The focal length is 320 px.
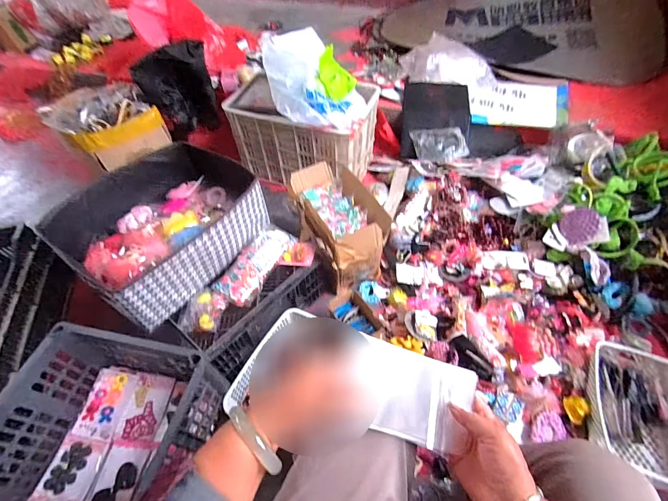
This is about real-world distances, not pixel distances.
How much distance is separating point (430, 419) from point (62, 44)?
8.229 ft

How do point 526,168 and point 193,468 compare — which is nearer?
point 193,468

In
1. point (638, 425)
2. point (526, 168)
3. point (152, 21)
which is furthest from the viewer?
point (152, 21)

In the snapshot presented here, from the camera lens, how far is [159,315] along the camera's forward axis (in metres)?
0.742

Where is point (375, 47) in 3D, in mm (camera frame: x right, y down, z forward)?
(224, -1078, 1731)

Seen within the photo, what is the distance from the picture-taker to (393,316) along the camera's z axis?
3.106 feet

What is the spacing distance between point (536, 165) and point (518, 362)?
2.478 ft

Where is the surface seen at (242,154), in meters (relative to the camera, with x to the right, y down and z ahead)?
(-0.368, -0.389, 1.327)

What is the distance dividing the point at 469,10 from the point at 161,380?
2543mm

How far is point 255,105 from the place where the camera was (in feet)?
3.831

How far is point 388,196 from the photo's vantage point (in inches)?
49.49

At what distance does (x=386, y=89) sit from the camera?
1.520 metres

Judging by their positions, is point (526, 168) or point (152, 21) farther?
point (152, 21)

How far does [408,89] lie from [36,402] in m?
1.637

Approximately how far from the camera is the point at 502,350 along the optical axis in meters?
0.808

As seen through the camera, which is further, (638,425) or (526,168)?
(526,168)

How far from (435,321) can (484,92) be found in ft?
3.930

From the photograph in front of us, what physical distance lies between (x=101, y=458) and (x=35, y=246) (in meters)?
0.617

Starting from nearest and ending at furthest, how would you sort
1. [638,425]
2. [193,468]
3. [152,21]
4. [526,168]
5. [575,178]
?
[193,468], [638,425], [575,178], [526,168], [152,21]

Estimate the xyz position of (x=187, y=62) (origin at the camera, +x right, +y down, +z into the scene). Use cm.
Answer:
(-58.8, -75.4, 132.9)

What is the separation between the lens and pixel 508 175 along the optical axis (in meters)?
1.137

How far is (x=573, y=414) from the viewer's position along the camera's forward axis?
0.728 meters

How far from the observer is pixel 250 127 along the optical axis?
119.3cm
